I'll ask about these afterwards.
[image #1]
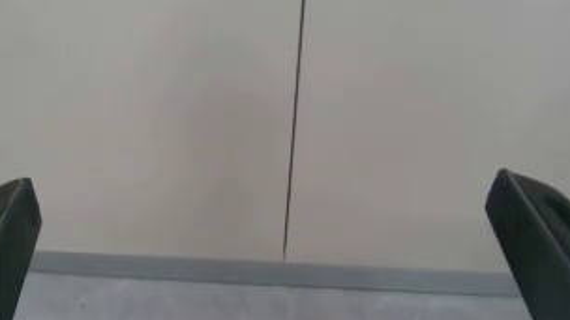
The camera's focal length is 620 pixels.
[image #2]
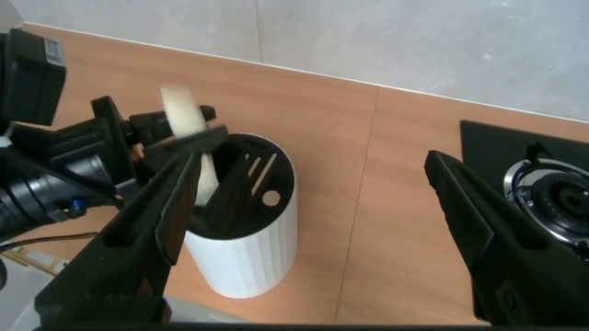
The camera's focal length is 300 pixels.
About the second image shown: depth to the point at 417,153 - 64cm.
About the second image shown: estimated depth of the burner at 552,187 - 55cm.
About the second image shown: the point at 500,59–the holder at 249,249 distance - 65cm.
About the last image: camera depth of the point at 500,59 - 63cm.
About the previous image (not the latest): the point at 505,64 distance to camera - 66cm.
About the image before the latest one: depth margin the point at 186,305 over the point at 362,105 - 27cm.
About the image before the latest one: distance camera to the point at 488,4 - 62cm.
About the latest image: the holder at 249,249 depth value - 33cm.
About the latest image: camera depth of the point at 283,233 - 37cm.
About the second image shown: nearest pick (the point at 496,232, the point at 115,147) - The point at 496,232.
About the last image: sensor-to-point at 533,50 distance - 59cm.
